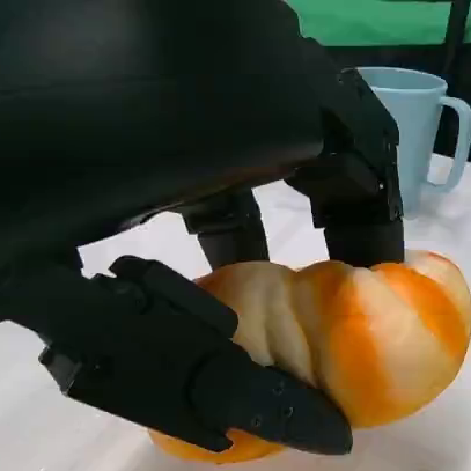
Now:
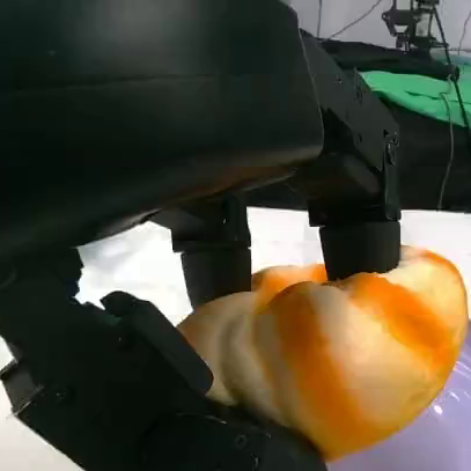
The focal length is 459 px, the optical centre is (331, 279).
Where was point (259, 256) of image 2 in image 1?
out of view
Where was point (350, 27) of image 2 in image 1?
out of view
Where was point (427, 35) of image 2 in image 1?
out of view
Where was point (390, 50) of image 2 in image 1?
out of view
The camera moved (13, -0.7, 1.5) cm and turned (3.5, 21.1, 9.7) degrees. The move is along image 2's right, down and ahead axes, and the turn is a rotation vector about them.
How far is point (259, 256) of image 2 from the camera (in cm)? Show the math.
Match in image 1: out of view, so can't triangulate
Depth ≈ 39.1 cm
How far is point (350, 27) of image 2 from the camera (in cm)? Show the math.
Match in image 1: out of view, so can't triangulate
Depth ≈ 188.4 cm
